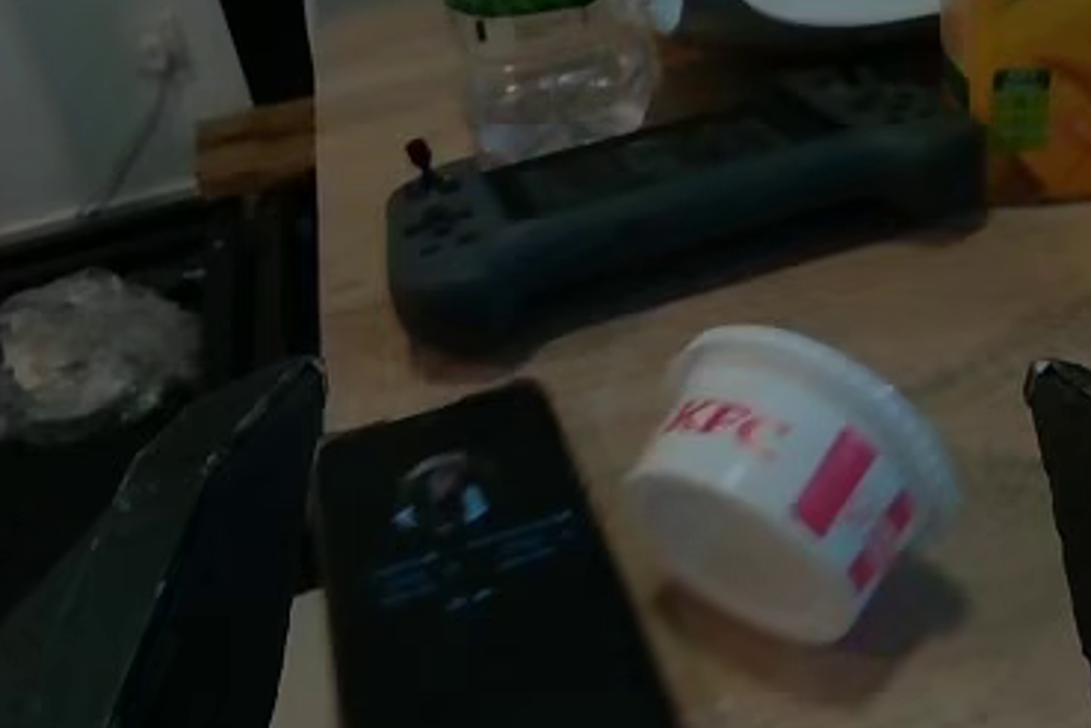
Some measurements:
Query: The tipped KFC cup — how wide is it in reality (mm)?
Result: 60 millimeters
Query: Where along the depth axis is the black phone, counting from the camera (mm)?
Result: 267 millimeters
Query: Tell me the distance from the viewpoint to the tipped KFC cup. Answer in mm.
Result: 238 millimeters
